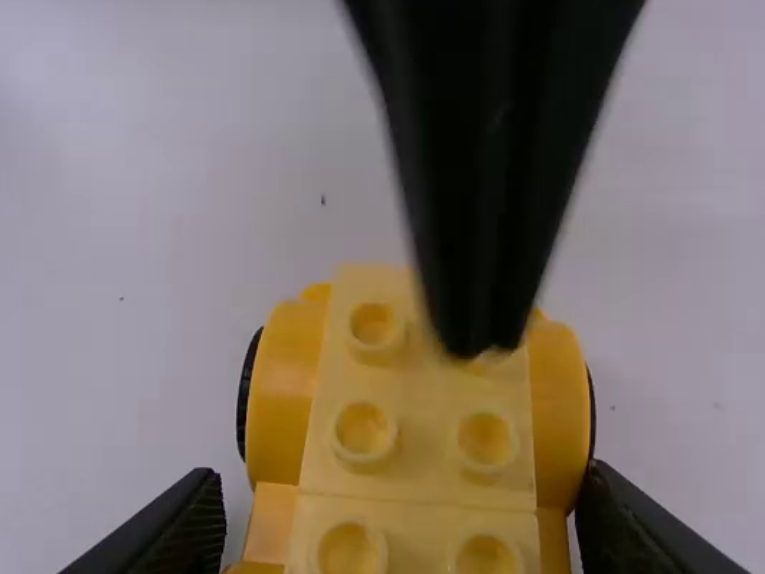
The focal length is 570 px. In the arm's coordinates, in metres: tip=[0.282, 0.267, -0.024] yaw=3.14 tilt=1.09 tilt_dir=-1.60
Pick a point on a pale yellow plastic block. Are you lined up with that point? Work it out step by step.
Pale yellow plastic block: pixel (411, 424)
Going straight down, the gripper lands at: (396, 498)
Offset right in the image: about 0.001 m
Offset up in the image: about 0.002 m
Image right, in the arm's axes = (cos(yaw), sin(yaw)) = (cos(3.14), sin(3.14)) = (-1.000, 0.002)
Image up, in the arm's axes = (-sin(yaw), cos(yaw)) = (-0.002, -1.000)
Move = offset right * image right + offset up * image up = 0.001 * (-1.000, 0.002) + 0.002 * (-0.002, -1.000) = (-0.001, -0.002) m
New position = tip + move = (0.282, 0.267) + (-0.001, -0.002) = (0.281, 0.265) m
Length of the move = sqrt((-0.001)^2 + (-0.002)^2) = 0.002 m
Lined up (within 0.02 m)? 0.002 < 0.02, so yes
